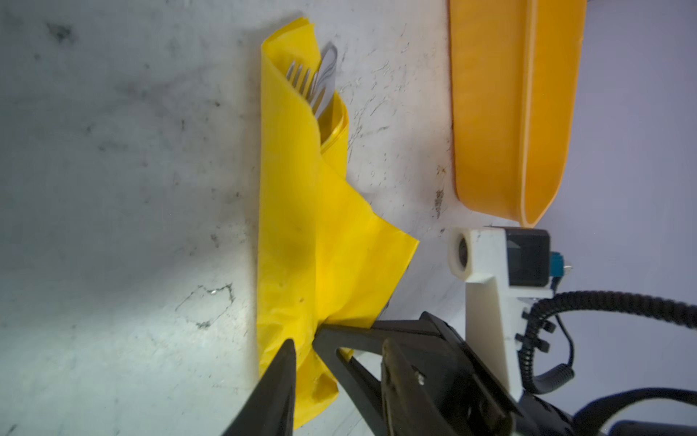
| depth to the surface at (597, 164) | 45cm. |
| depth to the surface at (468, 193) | 25cm. |
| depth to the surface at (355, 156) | 17cm. |
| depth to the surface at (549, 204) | 27cm. |
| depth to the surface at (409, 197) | 22cm. |
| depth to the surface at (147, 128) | 10cm. |
